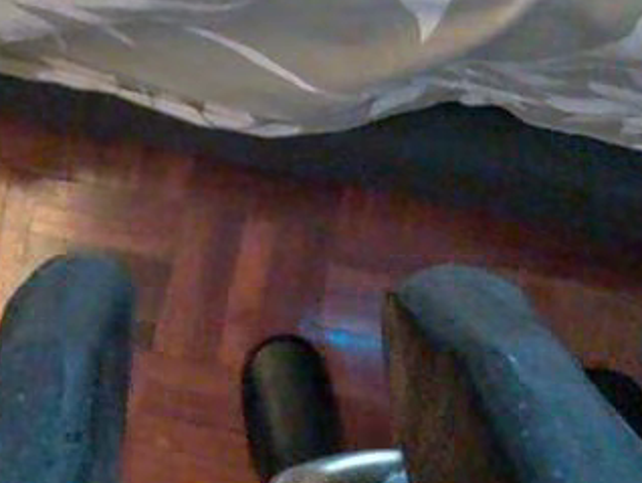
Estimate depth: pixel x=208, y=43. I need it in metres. approx. 0.326 metres
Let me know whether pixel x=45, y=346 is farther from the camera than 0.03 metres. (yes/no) yes
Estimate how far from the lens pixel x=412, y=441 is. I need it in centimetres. approx. 9.6 centimetres
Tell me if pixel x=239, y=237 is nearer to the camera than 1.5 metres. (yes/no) yes
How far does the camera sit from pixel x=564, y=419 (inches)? approx. 2.8 inches
